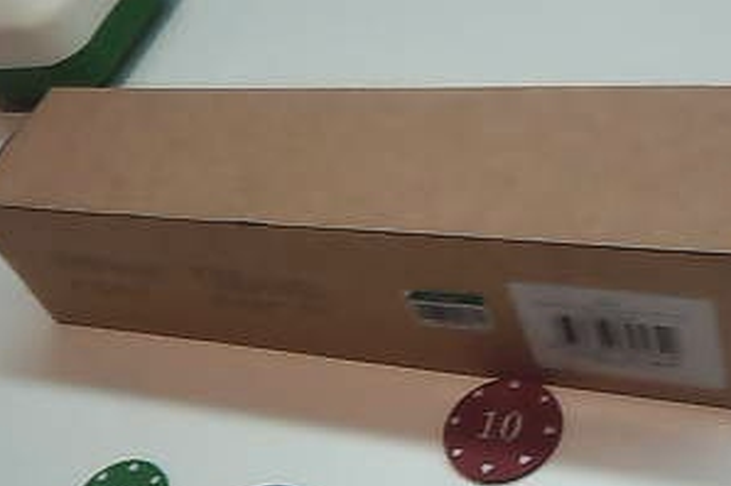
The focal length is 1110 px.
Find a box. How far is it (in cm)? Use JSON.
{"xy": [609, 239], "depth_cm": 29.9}
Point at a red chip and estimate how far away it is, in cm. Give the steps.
Pixel: (506, 425)
Opposite edges: (445, 430), (560, 430)
Span in pixels = 560 - 445 = 115 px
Real span: about 3.8 cm
Depth = focal length * real span / span in pixels = 1110 * 3.8 / 115 = 36.7 cm
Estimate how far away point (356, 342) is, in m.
0.384
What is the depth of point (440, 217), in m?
0.325
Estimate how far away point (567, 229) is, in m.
0.305
